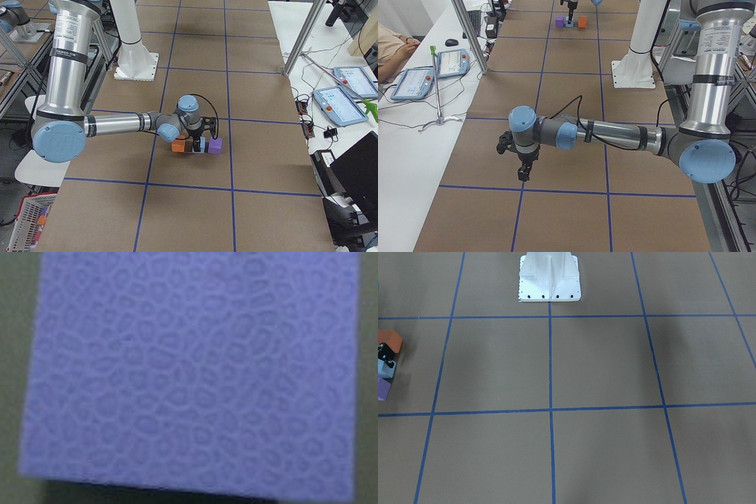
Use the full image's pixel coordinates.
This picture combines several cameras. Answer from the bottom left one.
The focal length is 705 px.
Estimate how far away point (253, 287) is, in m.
0.133
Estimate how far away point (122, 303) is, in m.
0.133
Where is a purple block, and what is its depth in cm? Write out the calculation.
Position in the image: (195, 342)
Endpoints: (35, 318), (357, 347)
Span in the image = sqrt((357 - 35)**2 + (347 - 318)**2) = 323 px
True span ~ 6.1 cm
Distance from the camera = focal length * true span / span in the image = 705 * 6.1 / 323 = 13.3 cm
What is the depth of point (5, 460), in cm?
18.7
